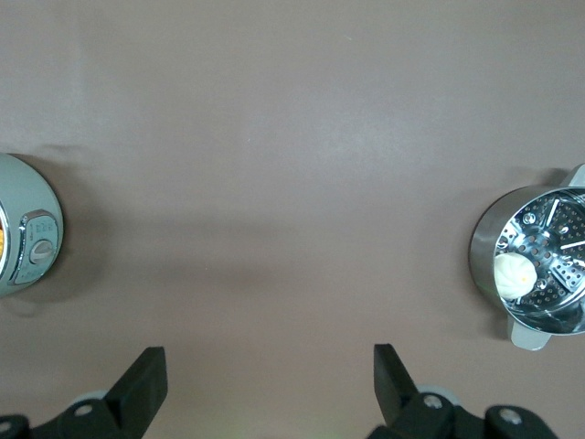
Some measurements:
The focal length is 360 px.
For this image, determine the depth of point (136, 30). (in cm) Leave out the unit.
58
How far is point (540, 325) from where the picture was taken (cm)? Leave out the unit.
58
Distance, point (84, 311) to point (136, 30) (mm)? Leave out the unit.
504
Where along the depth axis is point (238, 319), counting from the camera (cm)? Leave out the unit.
64
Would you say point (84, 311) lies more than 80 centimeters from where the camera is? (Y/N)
N
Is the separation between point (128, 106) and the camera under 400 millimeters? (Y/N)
N
